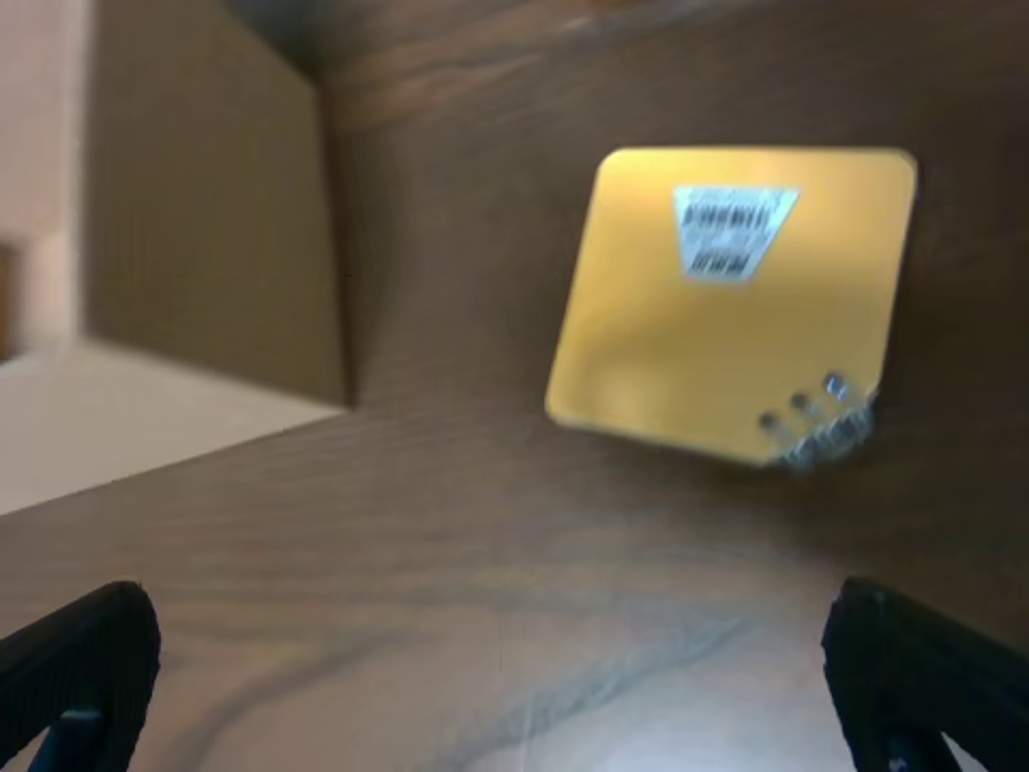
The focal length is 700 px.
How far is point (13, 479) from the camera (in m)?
0.244
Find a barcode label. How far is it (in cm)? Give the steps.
Pixel: (734, 217)
Edge pixels: (680, 234), (777, 234)
Size in pixels = 777 - 680 = 97 px
Physical size ≈ 2.3 cm
Depth = focal length · physical size / size in pixels = 700 · 2.3 / 97 = 16.6 cm
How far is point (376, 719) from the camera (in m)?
0.208
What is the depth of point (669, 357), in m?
0.178
